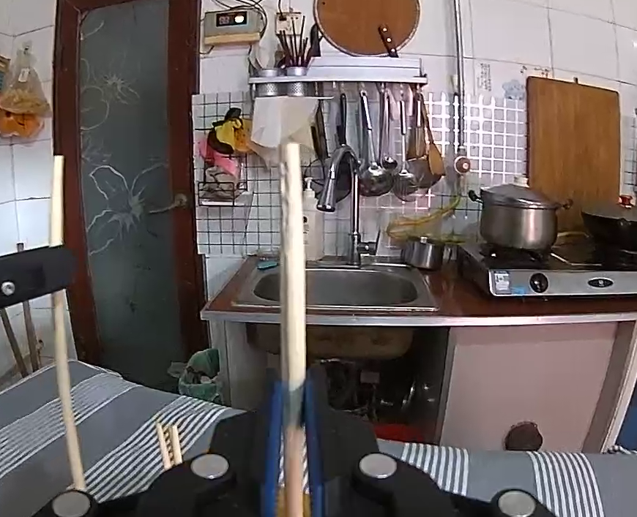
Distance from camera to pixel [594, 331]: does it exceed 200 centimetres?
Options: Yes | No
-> No
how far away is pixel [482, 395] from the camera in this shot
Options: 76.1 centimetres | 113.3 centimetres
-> 113.3 centimetres
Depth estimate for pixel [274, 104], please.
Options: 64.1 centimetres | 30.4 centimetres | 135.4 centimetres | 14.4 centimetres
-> 135.4 centimetres
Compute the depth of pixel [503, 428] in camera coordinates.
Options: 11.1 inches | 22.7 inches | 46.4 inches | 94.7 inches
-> 46.4 inches
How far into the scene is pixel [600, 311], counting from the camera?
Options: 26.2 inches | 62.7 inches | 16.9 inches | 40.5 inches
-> 40.5 inches
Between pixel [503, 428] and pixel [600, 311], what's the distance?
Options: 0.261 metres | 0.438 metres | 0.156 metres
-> 0.438 metres
